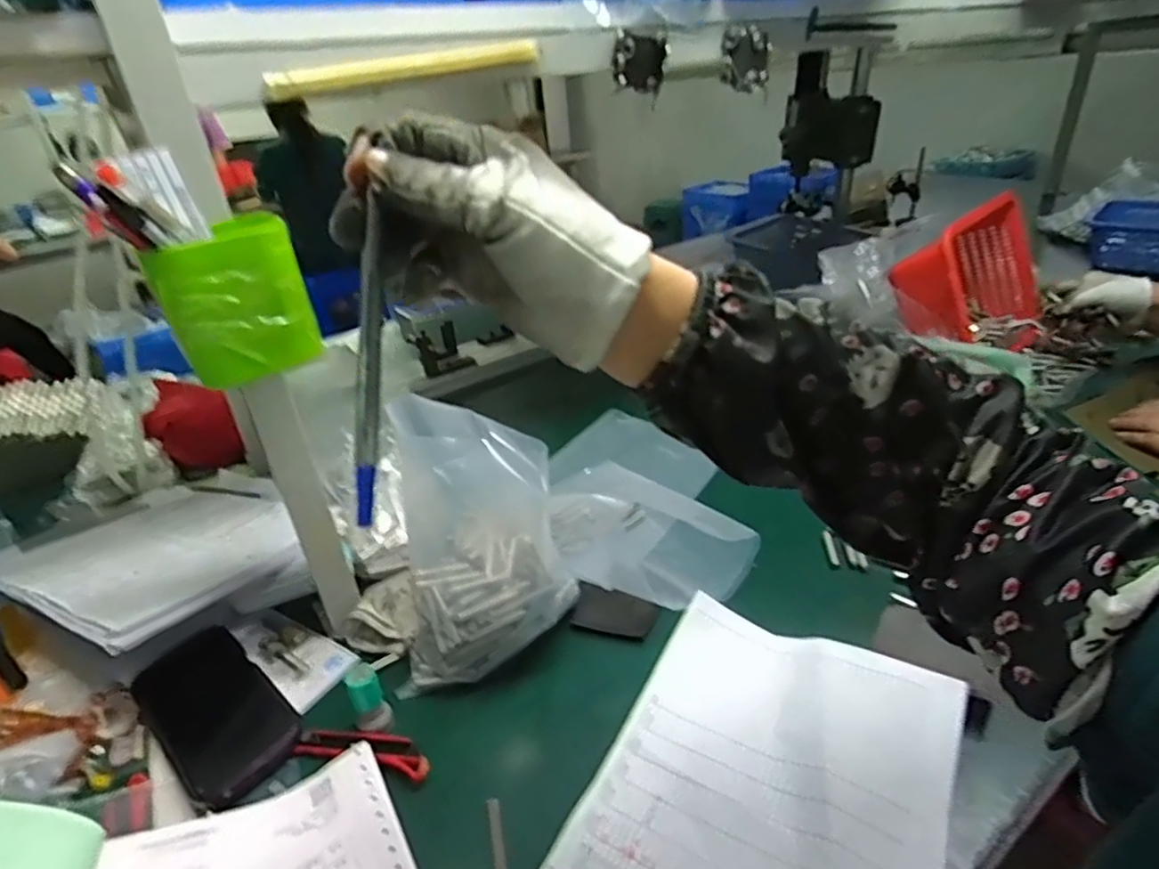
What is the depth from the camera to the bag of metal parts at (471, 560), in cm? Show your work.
Edges: (446, 403), (471, 684)
Physical size across the line of sight ≈ 22.0 cm
Apparent size = √((471 − 446)² + (684 − 403)²) = 282 px
Focal length ≈ 630 px
Distance from the camera = focal length × physical size / apparent size = 630 × 22.0 / 282 = 49.1 cm
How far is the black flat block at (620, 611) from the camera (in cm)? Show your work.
Edges: (575, 604), (655, 624)
Physical size across the line of sight ≈ 7.1 cm
Apparent size = √((655 − 575)² + (624 − 604)²) = 82 px
Distance from the camera = focal length × physical size / apparent size = 630 × 7.1 / 82 = 54.5 cm
